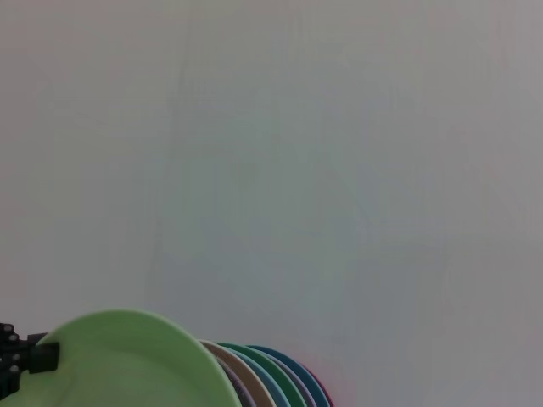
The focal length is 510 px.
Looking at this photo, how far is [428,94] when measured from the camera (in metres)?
0.595

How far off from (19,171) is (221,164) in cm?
33.9

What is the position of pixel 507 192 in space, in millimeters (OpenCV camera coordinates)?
(236, -13, 531)

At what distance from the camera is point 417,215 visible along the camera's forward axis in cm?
56.4

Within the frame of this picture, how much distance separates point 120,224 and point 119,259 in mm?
51

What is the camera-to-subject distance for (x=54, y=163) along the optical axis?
2.576 feet

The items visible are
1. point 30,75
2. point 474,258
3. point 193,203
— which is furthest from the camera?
point 30,75

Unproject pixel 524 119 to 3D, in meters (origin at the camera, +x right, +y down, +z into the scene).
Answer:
(0.259, -0.090, 0.543)

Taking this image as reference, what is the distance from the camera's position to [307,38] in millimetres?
688

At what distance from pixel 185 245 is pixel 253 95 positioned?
223 mm

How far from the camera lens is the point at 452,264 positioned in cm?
53.5

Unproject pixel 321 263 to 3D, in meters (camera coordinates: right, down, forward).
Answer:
(0.051, 0.068, 0.596)

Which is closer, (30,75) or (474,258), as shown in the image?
(474,258)

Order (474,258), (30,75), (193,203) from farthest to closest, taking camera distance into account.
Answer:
1. (30,75)
2. (193,203)
3. (474,258)

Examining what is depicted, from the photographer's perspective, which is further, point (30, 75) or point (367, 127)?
point (30, 75)

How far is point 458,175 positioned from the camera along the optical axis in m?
0.556

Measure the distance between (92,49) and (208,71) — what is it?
0.702ft

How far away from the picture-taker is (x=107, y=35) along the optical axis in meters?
0.823

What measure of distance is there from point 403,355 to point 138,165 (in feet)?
1.468

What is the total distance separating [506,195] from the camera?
0.531m

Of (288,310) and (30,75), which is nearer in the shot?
(288,310)

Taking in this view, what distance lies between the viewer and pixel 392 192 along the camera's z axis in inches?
22.94

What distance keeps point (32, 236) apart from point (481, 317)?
0.618 meters
